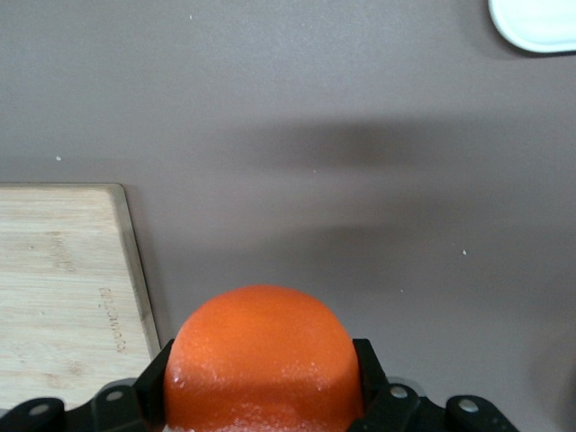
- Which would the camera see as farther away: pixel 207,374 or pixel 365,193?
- Pixel 365,193.
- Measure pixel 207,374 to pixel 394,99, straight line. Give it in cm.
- 18.8 cm.
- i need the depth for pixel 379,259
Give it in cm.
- 25.8 cm.
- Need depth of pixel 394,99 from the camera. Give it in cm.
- 21.7 cm.
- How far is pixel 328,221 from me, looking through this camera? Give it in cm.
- 25.2 cm.
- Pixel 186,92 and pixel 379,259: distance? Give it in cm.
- 17.9 cm.
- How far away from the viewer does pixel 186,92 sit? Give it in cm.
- 23.1 cm.
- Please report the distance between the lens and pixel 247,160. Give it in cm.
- 24.3 cm.
